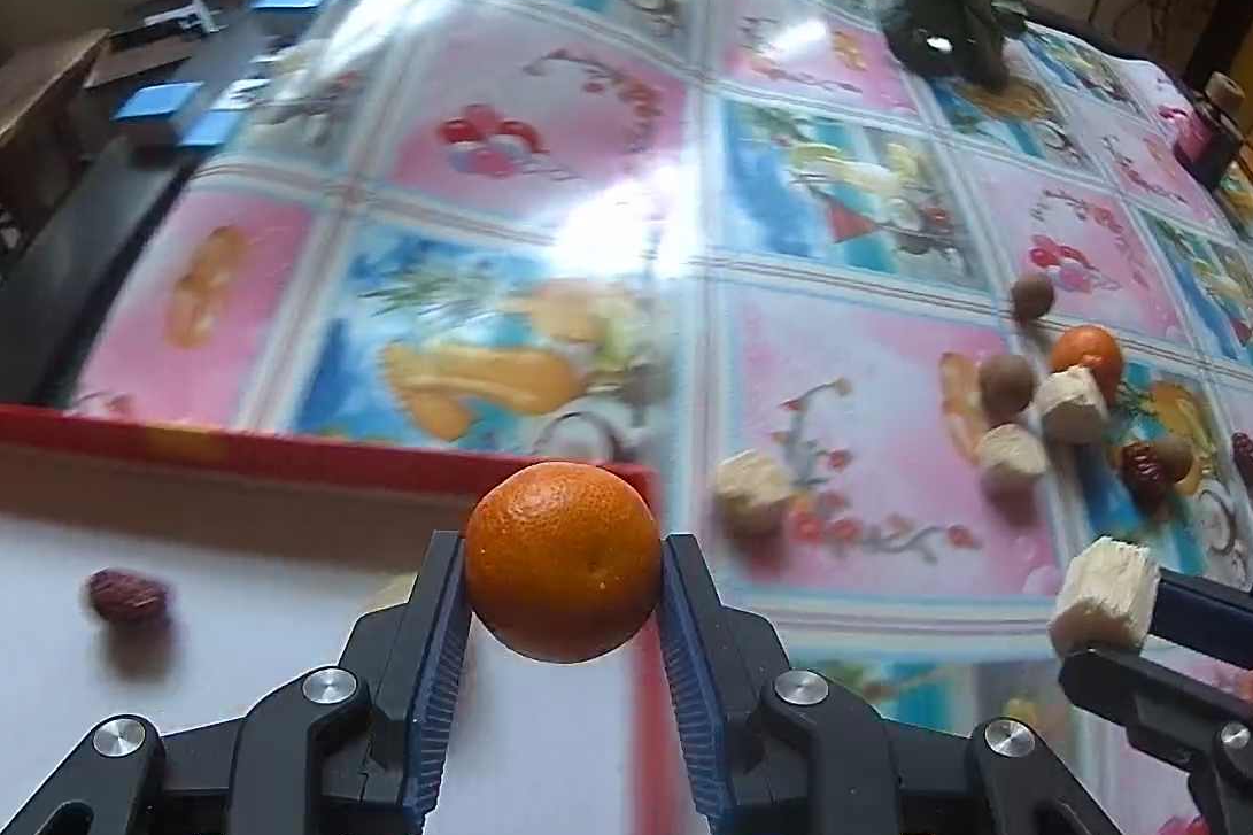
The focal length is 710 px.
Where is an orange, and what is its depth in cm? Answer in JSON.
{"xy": [565, 569], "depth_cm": 10.6}
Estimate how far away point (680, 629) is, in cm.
9.5
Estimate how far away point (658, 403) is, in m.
0.241
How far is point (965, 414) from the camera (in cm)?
24.4
